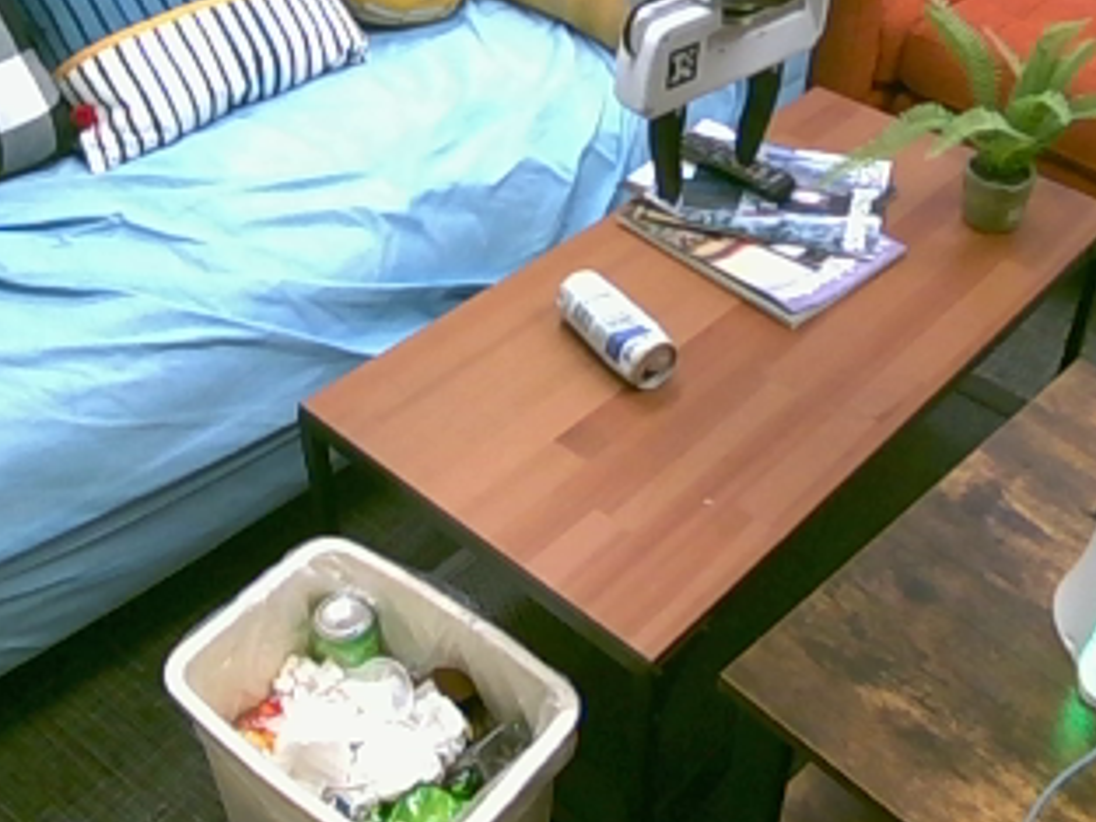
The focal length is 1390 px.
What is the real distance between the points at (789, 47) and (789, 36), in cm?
1.0
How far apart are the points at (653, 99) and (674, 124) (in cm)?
4.8
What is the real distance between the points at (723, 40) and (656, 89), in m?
0.071
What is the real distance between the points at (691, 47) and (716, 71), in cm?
3.8
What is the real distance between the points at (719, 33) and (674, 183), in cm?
12.7
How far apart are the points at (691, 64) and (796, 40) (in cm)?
11.9
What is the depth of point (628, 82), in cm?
99.5
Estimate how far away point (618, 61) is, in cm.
99.8
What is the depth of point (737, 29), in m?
1.030
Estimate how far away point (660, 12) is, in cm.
98.0
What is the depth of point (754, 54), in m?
1.055
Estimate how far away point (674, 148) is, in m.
1.055
